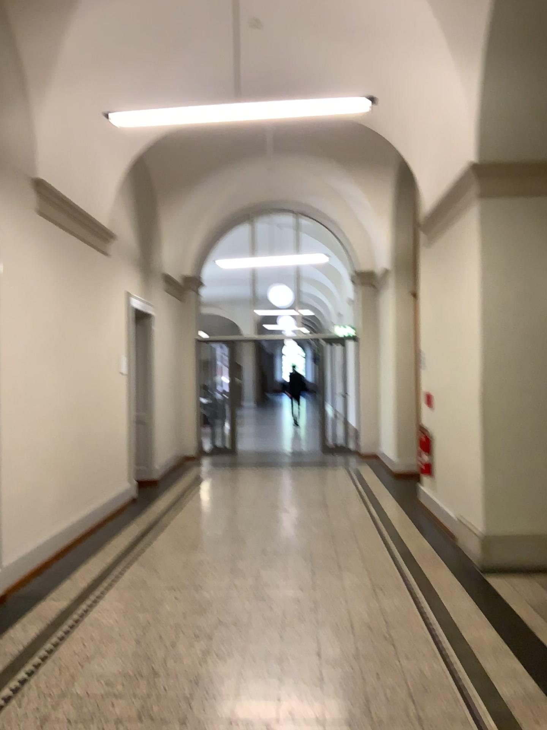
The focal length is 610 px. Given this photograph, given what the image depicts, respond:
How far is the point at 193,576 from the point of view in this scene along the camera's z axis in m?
4.45

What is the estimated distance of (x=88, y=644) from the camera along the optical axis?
3.36 metres

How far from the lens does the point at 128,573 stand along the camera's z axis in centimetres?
448

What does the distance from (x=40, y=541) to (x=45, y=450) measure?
0.69m

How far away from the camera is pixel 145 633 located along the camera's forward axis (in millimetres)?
3492

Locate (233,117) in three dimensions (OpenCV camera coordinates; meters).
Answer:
(-0.23, -1.37, 3.41)

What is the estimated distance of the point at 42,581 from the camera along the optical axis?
4270 mm

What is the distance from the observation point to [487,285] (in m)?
4.59

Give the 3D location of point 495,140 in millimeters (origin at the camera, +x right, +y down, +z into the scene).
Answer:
(1662, -1676, 4594)

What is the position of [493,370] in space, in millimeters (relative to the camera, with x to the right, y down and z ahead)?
(1639, 59, 4590)

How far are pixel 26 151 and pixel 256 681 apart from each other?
4024mm

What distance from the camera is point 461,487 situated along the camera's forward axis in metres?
4.99

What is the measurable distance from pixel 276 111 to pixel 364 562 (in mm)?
3308

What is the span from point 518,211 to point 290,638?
3462mm

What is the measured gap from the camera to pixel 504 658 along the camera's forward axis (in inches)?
123

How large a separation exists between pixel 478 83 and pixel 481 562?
3.57 m

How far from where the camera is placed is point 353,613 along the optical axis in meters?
3.77
